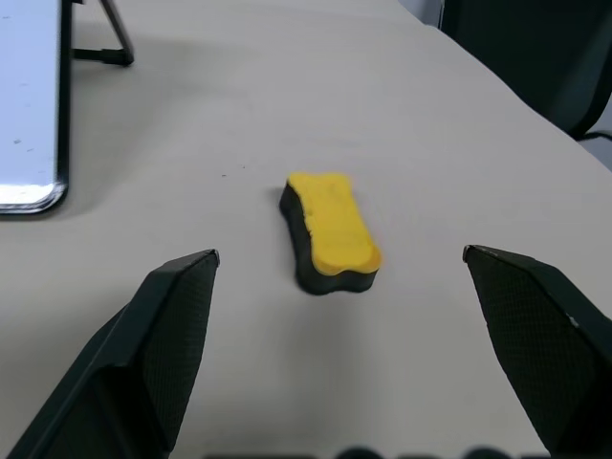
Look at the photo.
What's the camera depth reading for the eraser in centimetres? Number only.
16.1
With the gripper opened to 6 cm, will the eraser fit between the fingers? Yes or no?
Yes
